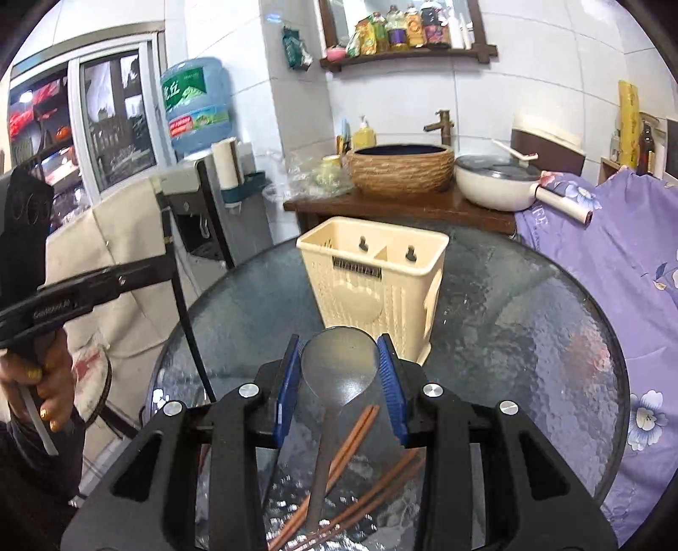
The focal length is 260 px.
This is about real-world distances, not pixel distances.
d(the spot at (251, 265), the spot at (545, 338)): 58.8cm
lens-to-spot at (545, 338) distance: 28.1cm
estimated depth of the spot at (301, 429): 24.8cm
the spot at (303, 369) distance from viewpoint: 11.8cm
